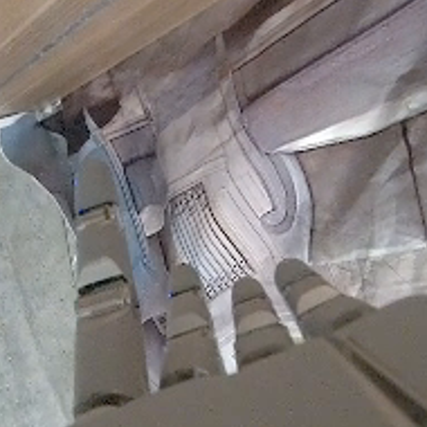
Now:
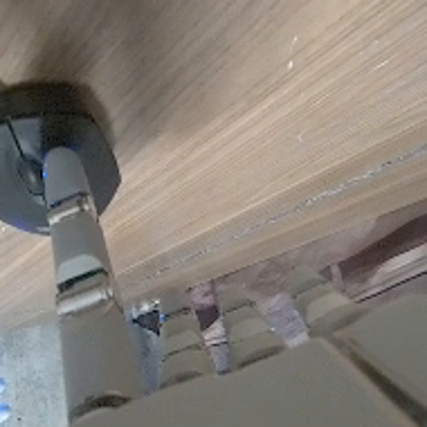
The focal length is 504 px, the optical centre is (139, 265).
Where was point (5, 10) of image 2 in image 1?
out of view
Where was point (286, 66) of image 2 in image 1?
out of view
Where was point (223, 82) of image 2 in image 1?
out of view
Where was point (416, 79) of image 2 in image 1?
out of view
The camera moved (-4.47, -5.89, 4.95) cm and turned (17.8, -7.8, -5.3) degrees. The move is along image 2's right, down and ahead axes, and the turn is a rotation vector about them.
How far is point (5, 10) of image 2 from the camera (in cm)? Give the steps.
Match in image 1: out of view, so can't triangulate
Depth by eye: about 13.7 cm
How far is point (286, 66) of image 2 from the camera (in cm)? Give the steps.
Match in image 1: out of view, so can't triangulate
Depth by eye: about 20.7 cm
